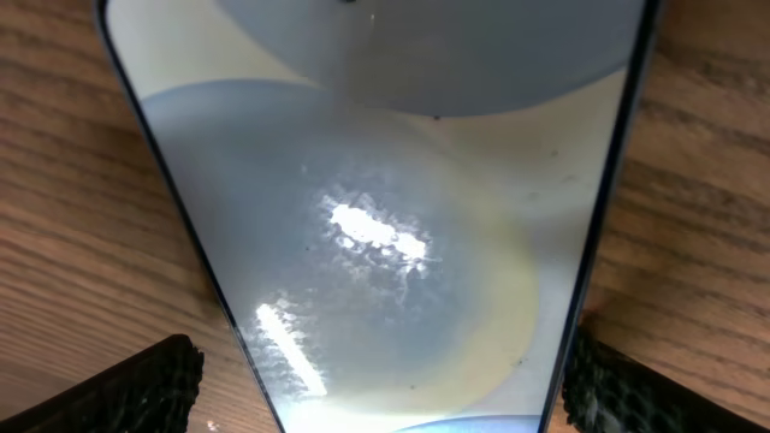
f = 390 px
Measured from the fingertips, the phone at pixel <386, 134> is 0.056 m away.
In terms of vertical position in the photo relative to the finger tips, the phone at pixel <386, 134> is further up.
